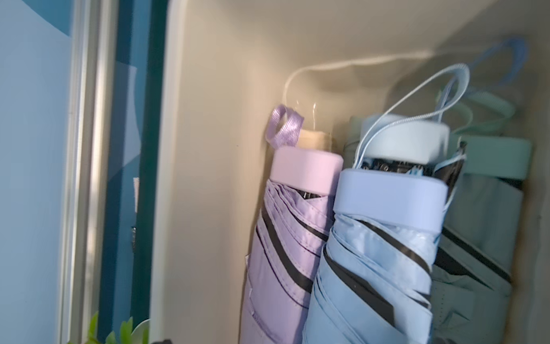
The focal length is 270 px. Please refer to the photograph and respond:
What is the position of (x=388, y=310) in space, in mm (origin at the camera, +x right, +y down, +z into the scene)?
(52, 59, 114)

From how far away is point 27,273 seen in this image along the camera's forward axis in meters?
0.291

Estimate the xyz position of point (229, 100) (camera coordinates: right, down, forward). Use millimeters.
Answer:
(-25, -37, 158)

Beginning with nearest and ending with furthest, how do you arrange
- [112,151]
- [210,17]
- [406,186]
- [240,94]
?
1. [406,186]
2. [210,17]
3. [240,94]
4. [112,151]

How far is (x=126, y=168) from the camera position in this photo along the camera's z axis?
1.183 feet

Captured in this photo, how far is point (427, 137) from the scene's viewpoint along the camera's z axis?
0.454 ft

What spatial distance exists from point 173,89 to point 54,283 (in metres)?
0.300

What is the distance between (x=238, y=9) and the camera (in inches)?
5.79

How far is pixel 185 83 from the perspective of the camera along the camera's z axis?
0.136m

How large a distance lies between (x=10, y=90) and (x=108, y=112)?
0.073 metres

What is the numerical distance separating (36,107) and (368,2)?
316 mm

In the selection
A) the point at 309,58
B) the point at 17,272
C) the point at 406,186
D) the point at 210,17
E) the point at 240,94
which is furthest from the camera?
the point at 17,272

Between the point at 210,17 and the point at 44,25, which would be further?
the point at 44,25

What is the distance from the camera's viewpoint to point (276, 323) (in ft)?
0.498

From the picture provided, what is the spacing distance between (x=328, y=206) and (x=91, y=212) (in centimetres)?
29.1

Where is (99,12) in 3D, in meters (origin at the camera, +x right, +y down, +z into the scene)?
(-0.184, -0.157, 0.320)

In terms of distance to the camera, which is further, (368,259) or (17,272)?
(17,272)

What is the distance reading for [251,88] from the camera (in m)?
0.170

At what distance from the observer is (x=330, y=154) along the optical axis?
0.500 ft

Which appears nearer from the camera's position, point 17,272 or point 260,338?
point 260,338

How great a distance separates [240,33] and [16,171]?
0.266 meters

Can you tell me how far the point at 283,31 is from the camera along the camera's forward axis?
16.7 centimetres

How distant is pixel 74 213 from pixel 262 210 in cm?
25.0
